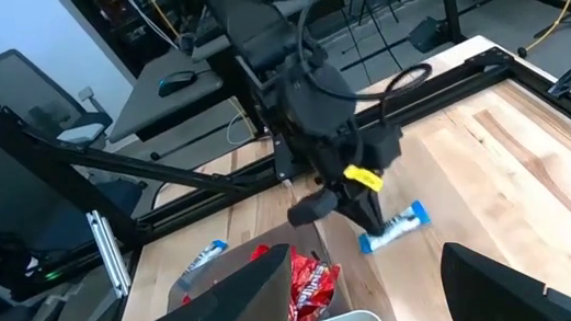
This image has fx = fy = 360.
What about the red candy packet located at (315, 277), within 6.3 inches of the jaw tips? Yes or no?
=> no
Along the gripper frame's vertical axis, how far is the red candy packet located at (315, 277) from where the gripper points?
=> 6.5 inches down
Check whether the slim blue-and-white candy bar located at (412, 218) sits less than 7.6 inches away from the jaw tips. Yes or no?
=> no
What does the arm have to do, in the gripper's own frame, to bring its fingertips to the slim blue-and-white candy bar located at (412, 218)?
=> 3.3 inches to the right; 5.1 inches down; 12.5 inches forward
